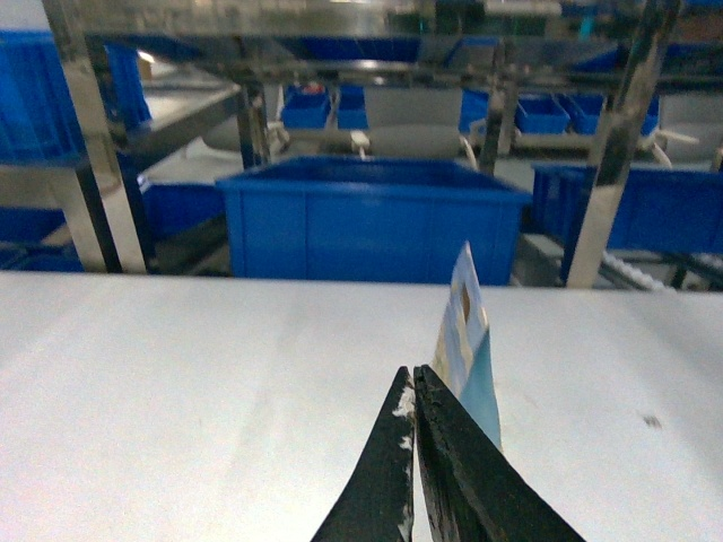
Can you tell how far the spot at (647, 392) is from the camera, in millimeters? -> 469 millimeters
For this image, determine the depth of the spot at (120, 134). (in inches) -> 22.6 inches
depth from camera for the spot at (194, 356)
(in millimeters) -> 504 millimeters
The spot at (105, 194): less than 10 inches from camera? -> Nope
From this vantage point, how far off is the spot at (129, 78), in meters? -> 0.791 meters
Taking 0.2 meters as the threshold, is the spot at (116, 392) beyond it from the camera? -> Yep
